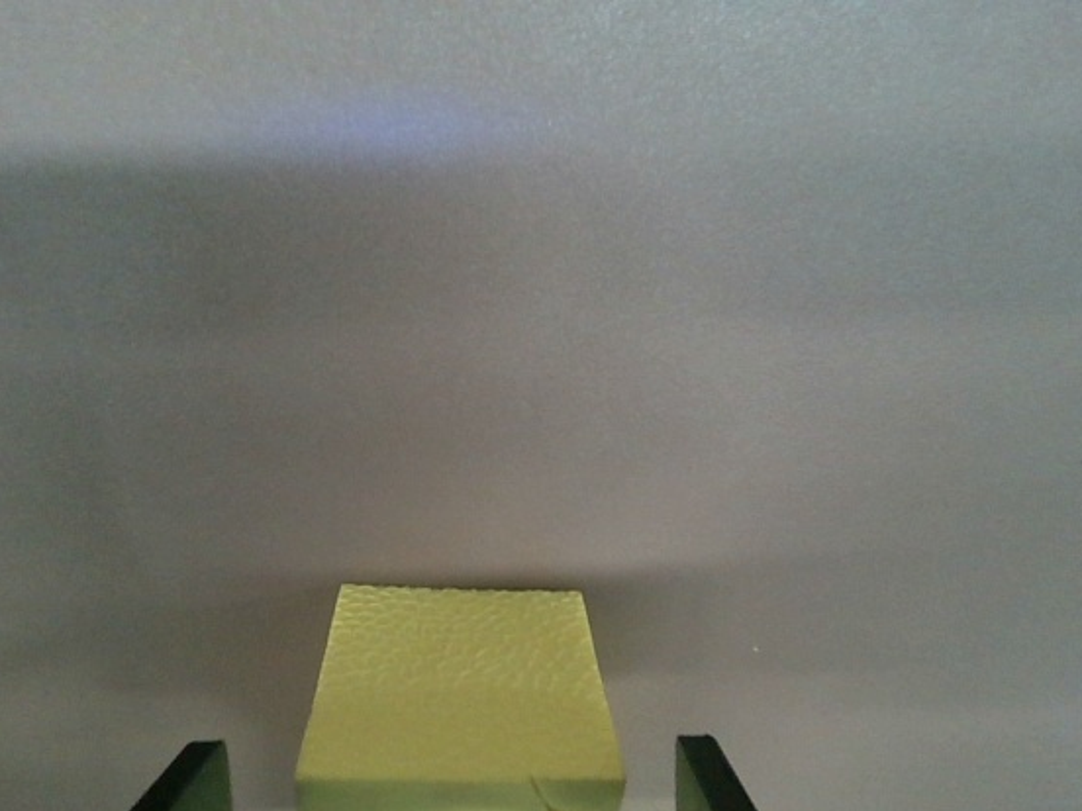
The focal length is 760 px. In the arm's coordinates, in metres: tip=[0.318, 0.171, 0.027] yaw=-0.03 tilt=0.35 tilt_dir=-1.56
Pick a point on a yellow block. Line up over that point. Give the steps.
Yellow block: pixel (457, 778)
Going straight down, the gripper lands at: (454, 749)
Offset right in the picture ≈ 0.001 m
Offset up in the picture ≈ 0.018 m (as if seen from straight overhead; perspective puts the point's pixel below the landing spot)
Picture right, in the arm's axes = (cos(yaw), sin(yaw)) = (cos(-0.03), sin(-0.03)) = (1.000, -0.030)
Picture up, in the arm's axes = (-sin(yaw), cos(yaw)) = (0.030, 1.000)
Move = offset right × picture right + offset up × picture up = 0.001 × (1.000, -0.030) + 0.018 × (0.030, 1.000) = (0.002, 0.018) m
New position = tip + move = (0.318, 0.171) + (0.002, 0.018) = (0.320, 0.189) m
Length of the move = √(0.002² + 0.018²) = 0.018 m
Lined up to begin with (within 0.02 m)? 0.018 < 0.02, so yes
